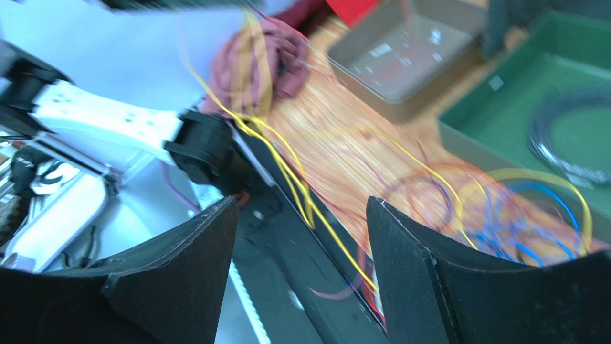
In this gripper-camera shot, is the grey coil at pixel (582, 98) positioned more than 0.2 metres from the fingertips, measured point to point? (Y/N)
Y

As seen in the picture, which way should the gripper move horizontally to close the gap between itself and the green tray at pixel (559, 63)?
right

